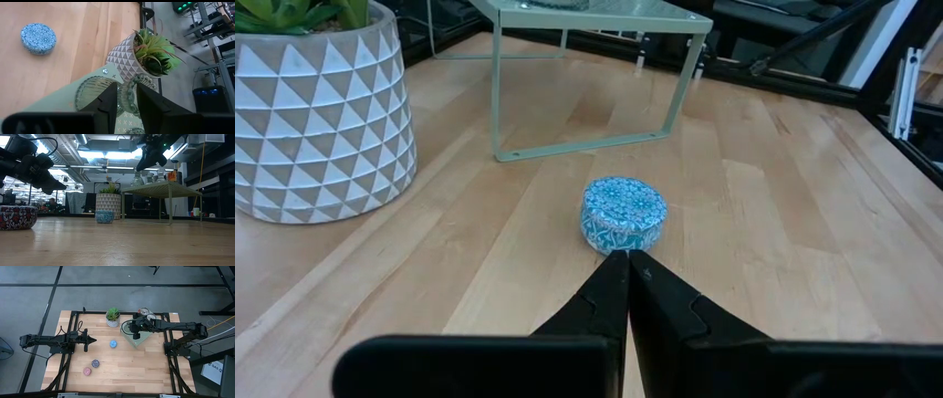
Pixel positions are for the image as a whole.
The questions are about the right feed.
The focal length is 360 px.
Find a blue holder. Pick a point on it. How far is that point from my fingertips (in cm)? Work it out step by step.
Where the fingertips would meet: at (625, 266), depth ~ 11.0 cm
Blue holder: at (621, 215), depth ~ 24.8 cm
Forward = object depth - fingertip depth = 24.8 - 11.0 = 13.8 cm
Right of the fingertips ~ 1.0 cm
Down from the fingertips ~ -1.0 cm
Distance = sqrt(forward**2 + right**2 + down**2) = sqrt(13.8**2 + 1.0**2 + (-1.0)**2) = 13.9 cm
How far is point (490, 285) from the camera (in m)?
0.23
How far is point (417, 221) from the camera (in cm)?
26.6
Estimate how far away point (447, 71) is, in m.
0.51
